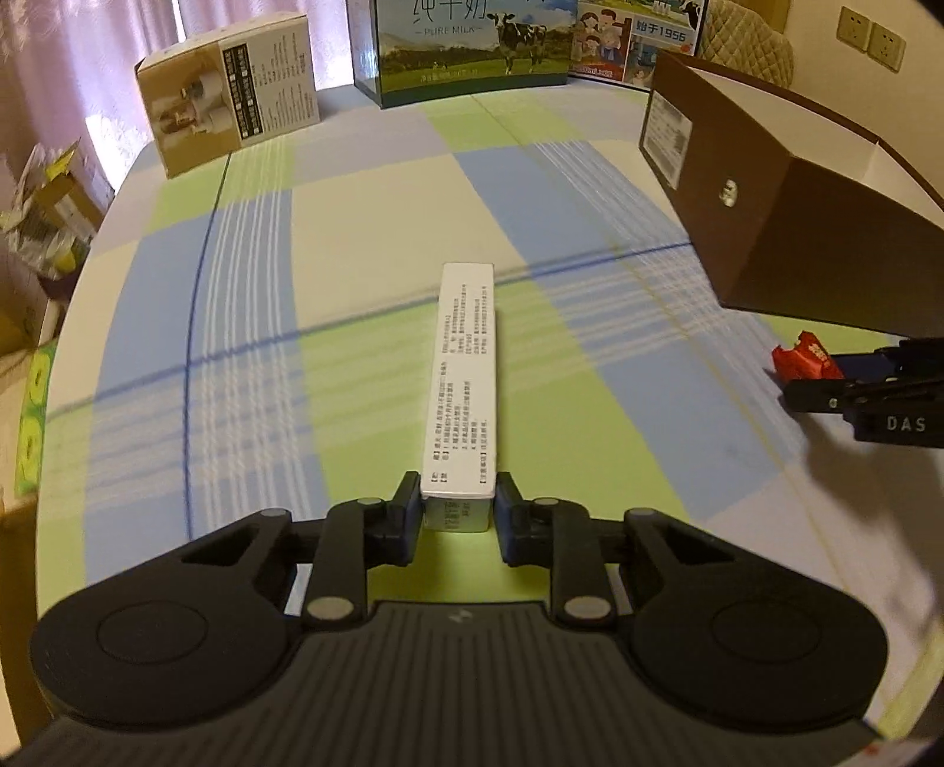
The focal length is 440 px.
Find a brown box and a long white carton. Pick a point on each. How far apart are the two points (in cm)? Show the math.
Brown box: pixel (767, 224), depth: about 20.1 cm
Long white carton: pixel (465, 366), depth: about 17.4 cm
Gap in the image plane: about 19.6 cm
Depth gap = 20.1 - 17.4 = 2.7 cm
Distance = sqrt(gap in the image plane^2 + depth gap^2) = sqrt(19.6^2 + 2.7^2) = 19.8 cm
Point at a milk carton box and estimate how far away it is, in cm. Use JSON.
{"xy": [472, 53], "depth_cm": 42.3}
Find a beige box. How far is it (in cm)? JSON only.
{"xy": [235, 100], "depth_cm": 34.1}
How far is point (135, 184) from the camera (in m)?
0.36
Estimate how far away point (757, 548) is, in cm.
16.5
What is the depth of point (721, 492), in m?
0.18
